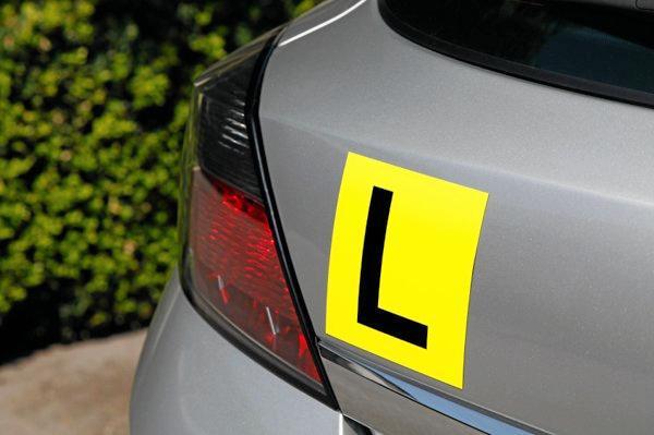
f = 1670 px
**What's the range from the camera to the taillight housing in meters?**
About 1.39 m from the camera.

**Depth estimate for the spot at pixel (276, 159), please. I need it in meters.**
Maybe 1.33 m.

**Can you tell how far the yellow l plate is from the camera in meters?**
Estimated at 1.23 m.

